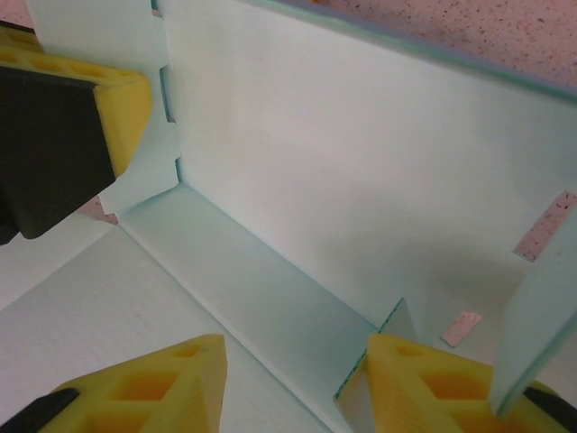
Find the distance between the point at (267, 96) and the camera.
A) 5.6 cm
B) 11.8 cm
B
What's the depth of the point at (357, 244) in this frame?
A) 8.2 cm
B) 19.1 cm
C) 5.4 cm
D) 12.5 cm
D
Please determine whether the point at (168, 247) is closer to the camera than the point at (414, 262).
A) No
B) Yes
A
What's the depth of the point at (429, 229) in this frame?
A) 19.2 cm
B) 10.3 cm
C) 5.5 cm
B
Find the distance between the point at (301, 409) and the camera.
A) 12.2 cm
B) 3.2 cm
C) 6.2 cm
A
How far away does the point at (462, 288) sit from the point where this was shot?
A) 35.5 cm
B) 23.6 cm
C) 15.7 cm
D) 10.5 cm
D
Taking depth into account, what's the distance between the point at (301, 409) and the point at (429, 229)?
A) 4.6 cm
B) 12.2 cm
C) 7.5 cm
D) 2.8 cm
C
